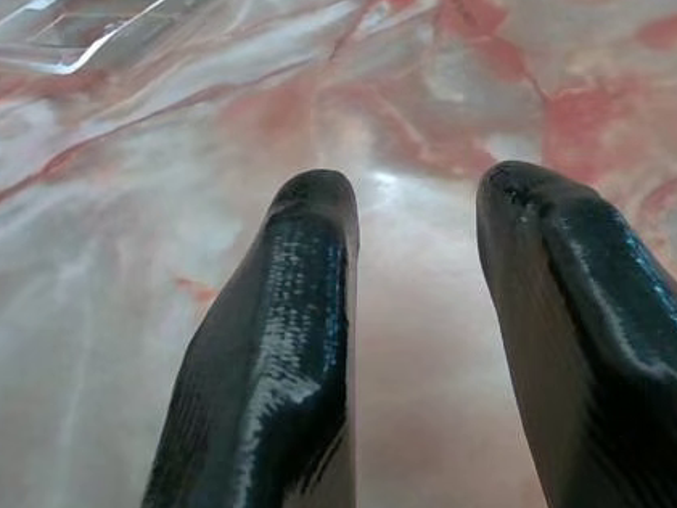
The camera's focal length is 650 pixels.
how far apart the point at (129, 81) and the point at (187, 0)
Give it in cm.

10.3 centimetres

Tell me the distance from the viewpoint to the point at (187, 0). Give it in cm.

41.0 centimetres

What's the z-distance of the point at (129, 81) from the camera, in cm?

33.6 centimetres

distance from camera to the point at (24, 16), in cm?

49.1 centimetres

